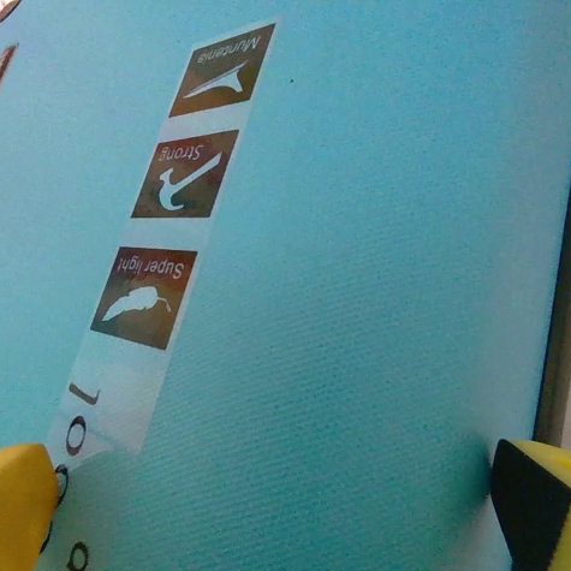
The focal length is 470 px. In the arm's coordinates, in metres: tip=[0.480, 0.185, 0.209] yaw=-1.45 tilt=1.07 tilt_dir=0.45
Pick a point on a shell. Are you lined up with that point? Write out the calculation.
Shell: at (366, 301)
Going straight down, the gripper lands at: (271, 468)
Gap right in the image: about 0.024 m
Gap up in the image: about 0.027 m
Image right, in the arm's axes = (cos(yaw), sin(yaw)) = (cos(-1.45), sin(-1.45)) = (0.121, -0.993)
Image up, in the arm's axes = (-sin(yaw), cos(yaw)) = (0.993, 0.121)
Move = gap right * image right + gap up * image up = 0.024 * (0.121, -0.993) + 0.027 * (0.993, 0.121) = (0.030, -0.021) m
Goal = tip + move = (0.480, 0.185) + (0.030, -0.021) = (0.510, 0.164) m
Distance to move = sqrt(0.030^2 + (-0.021)^2) = 0.037 m
Lined up (within 0.02 m)? 0.037 >= 0.02, so no
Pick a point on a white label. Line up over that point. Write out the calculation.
White label: at (161, 216)
Going straight down, the gripper lands at: (271, 468)
Gap right in the image: about -0.022 m
Gap up in the image: about 0.061 m
Image right, in the arm's axes = (cos(yaw), sin(yaw)) = (cos(-1.45), sin(-1.45)) = (0.121, -0.993)
Image up, in the arm's axes = (-sin(yaw), cos(yaw)) = (0.993, 0.121)
Move = gap right * image right + gap up * image up = -0.022 * (0.121, -0.993) + 0.061 * (0.993, 0.121) = (0.058, 0.029) m
Goal = tip + move = (0.480, 0.185) + (0.058, 0.029) = (0.538, 0.214) m
Distance to move = sqrt(0.058^2 + 0.029^2) = 0.065 m
Lined up already (within 0.02 m)? 0.065 >= 0.02, so no
